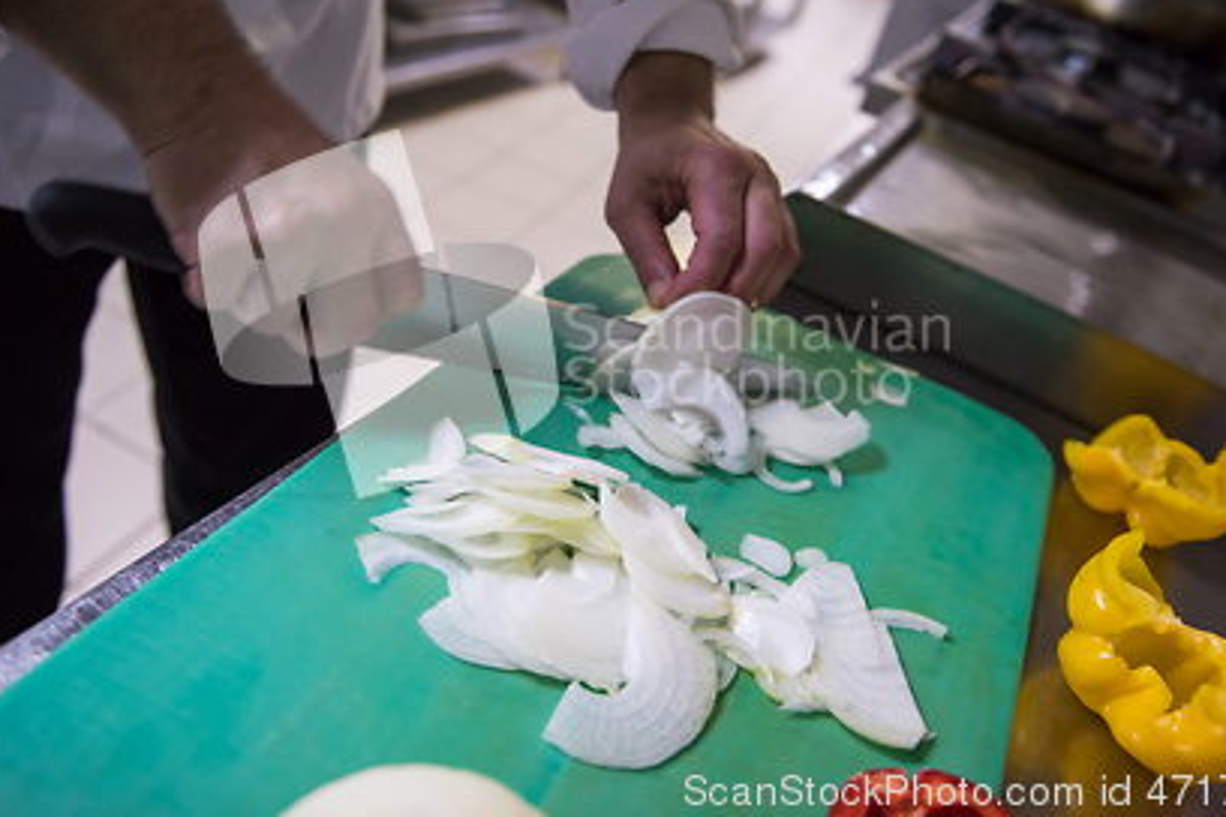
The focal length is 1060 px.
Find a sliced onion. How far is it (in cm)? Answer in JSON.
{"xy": [860, 665], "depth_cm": 41.7}
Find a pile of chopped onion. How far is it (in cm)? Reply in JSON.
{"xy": [629, 602], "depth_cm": 41.5}
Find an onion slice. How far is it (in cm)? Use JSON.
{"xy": [644, 698], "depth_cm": 38.1}
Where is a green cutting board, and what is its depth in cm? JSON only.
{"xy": [377, 692], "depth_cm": 38.1}
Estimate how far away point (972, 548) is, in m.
0.50
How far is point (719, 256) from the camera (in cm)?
50.6
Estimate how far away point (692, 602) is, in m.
0.41
